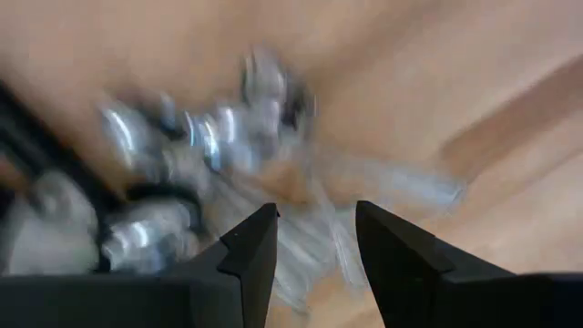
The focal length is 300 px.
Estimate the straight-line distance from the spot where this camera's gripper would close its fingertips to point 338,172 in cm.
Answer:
9.6

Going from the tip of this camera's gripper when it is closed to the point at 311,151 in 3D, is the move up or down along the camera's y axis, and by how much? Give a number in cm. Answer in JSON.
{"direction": "up", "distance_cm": 2.9}

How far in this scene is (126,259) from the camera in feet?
0.587

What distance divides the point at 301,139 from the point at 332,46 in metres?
0.060

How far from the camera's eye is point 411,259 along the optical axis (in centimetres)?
6.7

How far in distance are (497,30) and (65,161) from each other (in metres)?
0.272

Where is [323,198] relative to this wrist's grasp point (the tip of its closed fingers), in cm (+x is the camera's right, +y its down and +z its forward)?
(1.1, 0.3, 9.8)

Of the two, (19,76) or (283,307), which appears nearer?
(19,76)

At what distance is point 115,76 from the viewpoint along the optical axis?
174 mm

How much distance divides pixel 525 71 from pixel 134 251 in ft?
0.878

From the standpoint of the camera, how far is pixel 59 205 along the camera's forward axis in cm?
17.0

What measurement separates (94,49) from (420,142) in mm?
208

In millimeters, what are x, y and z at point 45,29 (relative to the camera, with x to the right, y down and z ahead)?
(-140, -77, 164)

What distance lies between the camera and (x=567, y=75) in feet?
0.607

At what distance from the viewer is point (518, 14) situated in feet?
0.563

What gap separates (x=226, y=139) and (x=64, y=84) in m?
0.101

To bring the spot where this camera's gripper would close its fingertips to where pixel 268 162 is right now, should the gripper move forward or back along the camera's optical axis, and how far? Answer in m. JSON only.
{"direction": "forward", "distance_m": 0.087}

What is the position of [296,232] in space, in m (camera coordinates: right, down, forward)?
(0.002, 0.048, 0.214)

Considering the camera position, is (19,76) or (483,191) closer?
(19,76)

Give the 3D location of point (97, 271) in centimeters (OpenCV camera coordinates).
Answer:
(-12.0, 6.4, 17.8)

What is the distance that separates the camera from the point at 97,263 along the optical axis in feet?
0.586

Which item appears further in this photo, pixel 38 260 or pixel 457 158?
pixel 457 158

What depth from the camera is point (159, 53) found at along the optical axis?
0.171 metres

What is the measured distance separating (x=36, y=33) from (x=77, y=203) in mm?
99

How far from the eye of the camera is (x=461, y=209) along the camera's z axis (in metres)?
0.216
